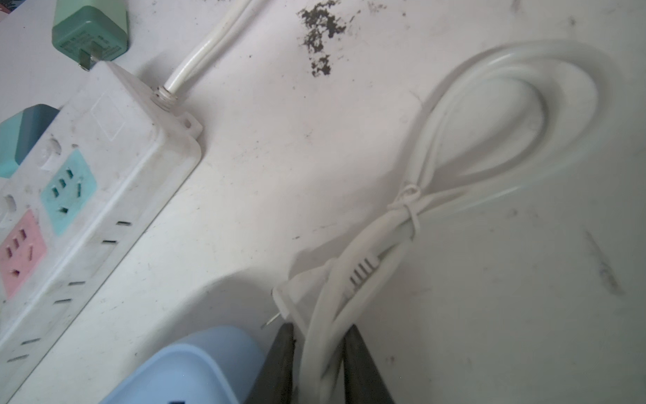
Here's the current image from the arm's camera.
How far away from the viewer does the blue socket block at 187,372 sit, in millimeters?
About 89 mm.
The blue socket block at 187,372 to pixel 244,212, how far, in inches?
About 2.7 in.
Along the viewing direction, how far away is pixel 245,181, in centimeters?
About 13.1 cm.
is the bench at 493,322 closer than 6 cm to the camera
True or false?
False.
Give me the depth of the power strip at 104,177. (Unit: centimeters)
About 11.8 cm.
